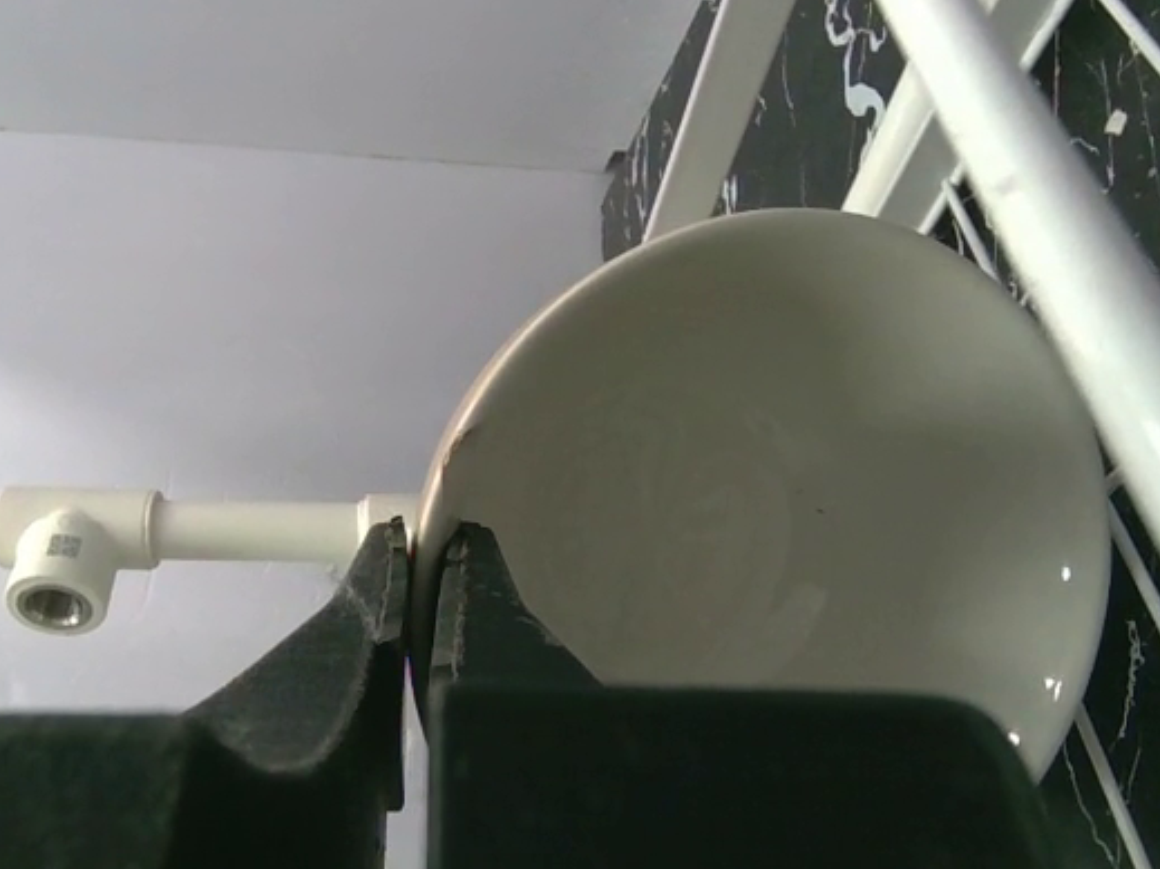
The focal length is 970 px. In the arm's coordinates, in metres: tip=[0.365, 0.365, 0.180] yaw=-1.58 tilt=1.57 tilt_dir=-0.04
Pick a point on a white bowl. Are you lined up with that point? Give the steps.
White bowl: pixel (769, 456)
Where the gripper would land if lowered vertically: (1035, 574)
Offset right in the image ~ 0.004 m
Offset up in the image ~ 0.020 m
Image right, in the arm's axes = (cos(yaw), sin(yaw)) = (cos(-1.58), sin(-1.58)) = (-0.009, -1.000)
Image up, in the arm's axes = (-sin(yaw), cos(yaw)) = (1.000, -0.009)
Move = offset right * image right + offset up * image up = 0.004 * (-0.009, -1.000) + 0.020 * (1.000, -0.009) = (0.020, -0.004) m
Target = tip + move = (0.365, 0.365) + (0.020, -0.004) = (0.385, 0.361) m
Distance to move = sqrt(0.020**2 + (-0.004)**2) = 0.02040 m
Lined up (within 0.02 m)? 0.02040 >= 0.02, so no
